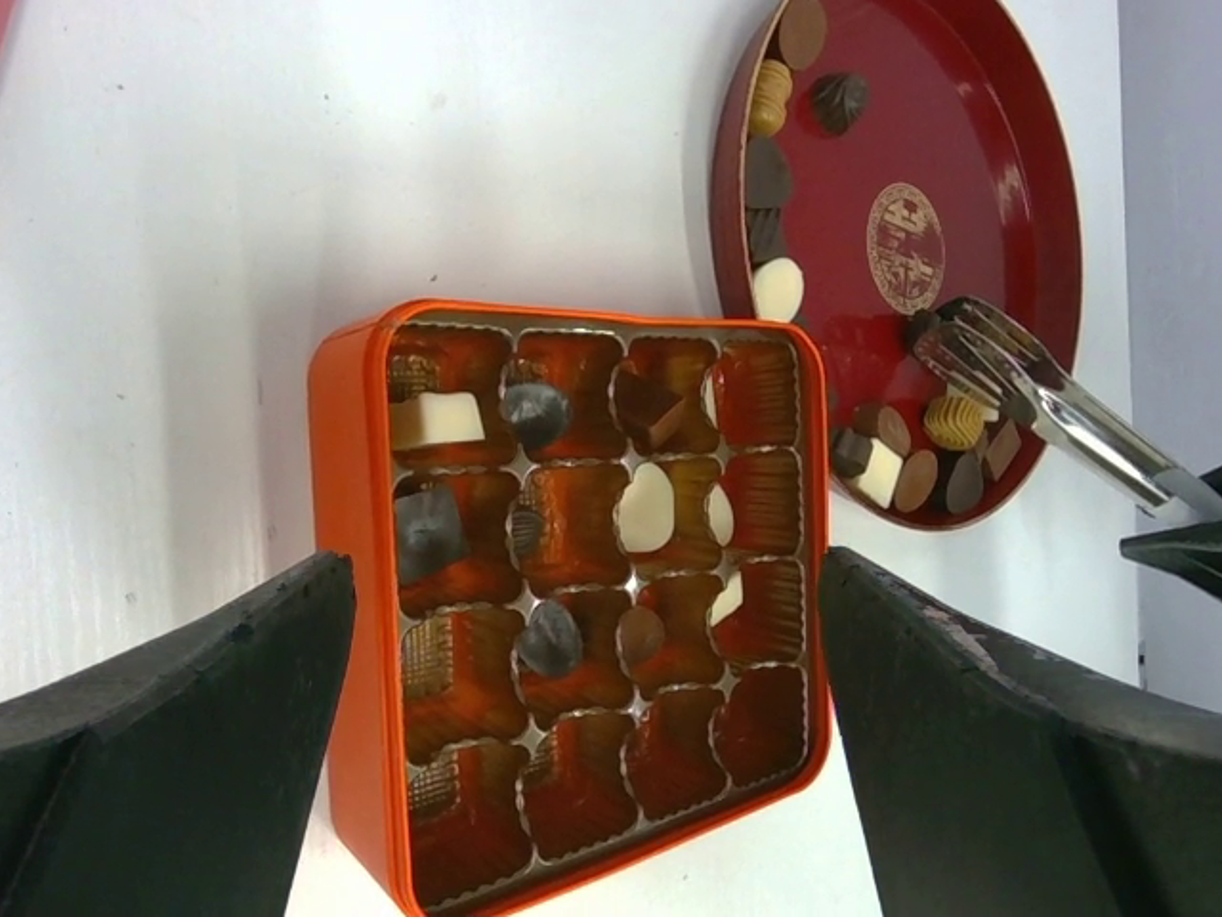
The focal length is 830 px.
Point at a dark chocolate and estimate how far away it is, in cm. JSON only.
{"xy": [768, 180], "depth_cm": 36.0}
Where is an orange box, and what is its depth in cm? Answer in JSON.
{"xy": [516, 778], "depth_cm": 26.5}
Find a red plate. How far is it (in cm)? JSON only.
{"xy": [932, 205], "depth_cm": 46.0}
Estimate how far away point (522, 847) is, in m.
0.263
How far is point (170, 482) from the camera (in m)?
0.244
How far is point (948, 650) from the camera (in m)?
0.095
